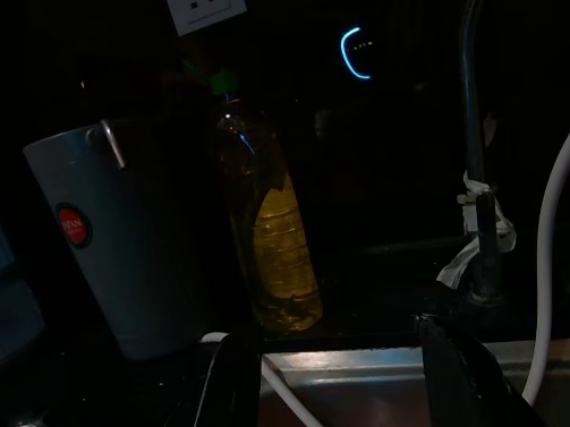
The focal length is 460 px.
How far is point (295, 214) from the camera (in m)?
0.439
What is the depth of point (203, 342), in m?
0.485
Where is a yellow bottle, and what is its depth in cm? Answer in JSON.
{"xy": [268, 229], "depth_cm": 45.5}
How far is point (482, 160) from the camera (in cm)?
37.7
